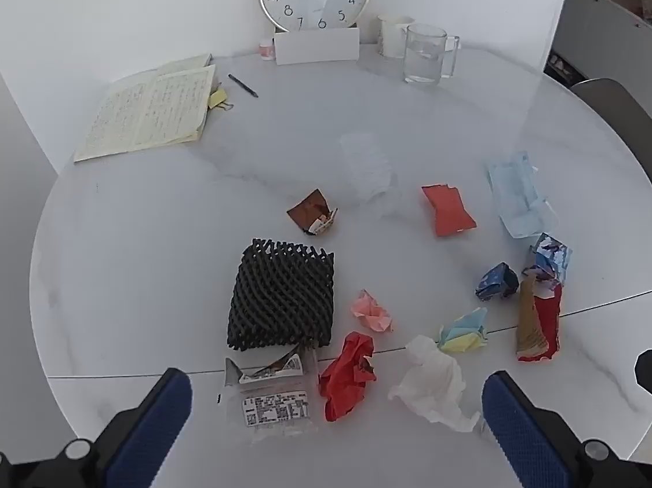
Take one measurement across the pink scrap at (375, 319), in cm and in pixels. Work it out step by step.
True span ~ 4.8 cm
Edges: (356, 299), (387, 331)
Span in the image = sqrt((387 - 356)**2 + (331 - 299)**2) = 45 px
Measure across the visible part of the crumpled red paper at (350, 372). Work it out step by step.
True span ~ 7.8 cm
Edges: (324, 411), (373, 341)
Span in the image = sqrt((373 - 324)**2 + (411 - 341)**2) = 85 px
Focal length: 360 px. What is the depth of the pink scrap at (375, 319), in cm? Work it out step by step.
Depth = focal length * true span / span in the image = 360 * 4.8 / 45 = 38.4 cm
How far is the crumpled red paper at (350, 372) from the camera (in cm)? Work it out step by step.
Depth = focal length * true span / span in the image = 360 * 7.8 / 85 = 33.0 cm
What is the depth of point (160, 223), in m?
0.470
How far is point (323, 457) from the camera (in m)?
0.315
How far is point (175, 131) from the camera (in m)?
0.568
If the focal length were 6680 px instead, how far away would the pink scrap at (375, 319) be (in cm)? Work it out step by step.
Depth = focal length * true span / span in the image = 6680 * 4.8 / 45 = 712.5 cm
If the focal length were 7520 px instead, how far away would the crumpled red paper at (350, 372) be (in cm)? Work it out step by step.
Depth = focal length * true span / span in the image = 7520 * 7.8 / 85 = 690.1 cm
